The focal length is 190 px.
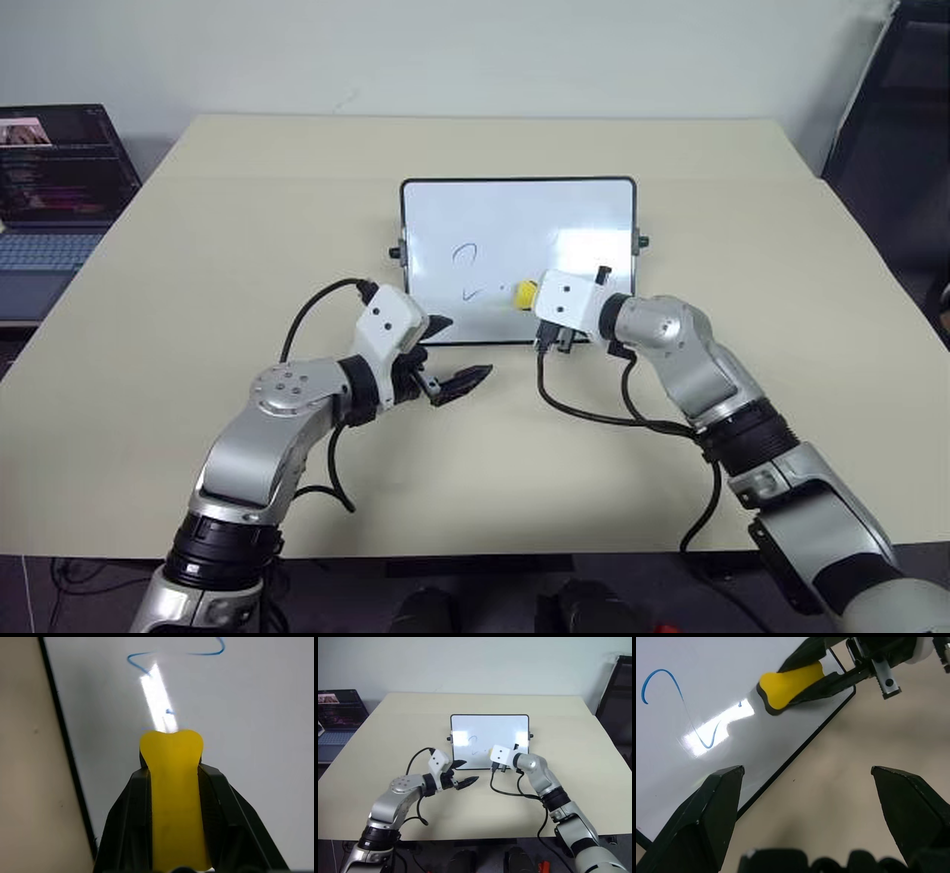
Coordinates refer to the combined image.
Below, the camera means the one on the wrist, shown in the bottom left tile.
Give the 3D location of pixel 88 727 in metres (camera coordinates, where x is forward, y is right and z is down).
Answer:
(0.132, -0.045, -0.019)

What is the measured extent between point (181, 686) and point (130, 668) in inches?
1.53

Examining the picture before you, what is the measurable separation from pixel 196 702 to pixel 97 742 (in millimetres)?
74

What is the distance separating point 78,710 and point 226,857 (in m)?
0.122

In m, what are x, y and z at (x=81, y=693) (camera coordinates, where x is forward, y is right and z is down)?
(0.135, -0.052, -0.043)

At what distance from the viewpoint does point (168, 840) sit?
78 mm

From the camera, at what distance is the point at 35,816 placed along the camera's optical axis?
0.112 metres

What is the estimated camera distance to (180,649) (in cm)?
14.2

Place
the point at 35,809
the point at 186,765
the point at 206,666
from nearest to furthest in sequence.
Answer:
the point at 186,765 < the point at 35,809 < the point at 206,666

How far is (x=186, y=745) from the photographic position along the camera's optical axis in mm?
95

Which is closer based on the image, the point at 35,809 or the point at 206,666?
the point at 35,809

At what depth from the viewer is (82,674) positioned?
137 millimetres

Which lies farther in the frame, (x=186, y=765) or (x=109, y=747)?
(x=109, y=747)

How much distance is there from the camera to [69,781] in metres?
0.128

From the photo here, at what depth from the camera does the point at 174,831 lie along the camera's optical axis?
0.260ft

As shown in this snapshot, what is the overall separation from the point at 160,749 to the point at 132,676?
2.83 inches

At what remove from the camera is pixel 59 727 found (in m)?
0.134
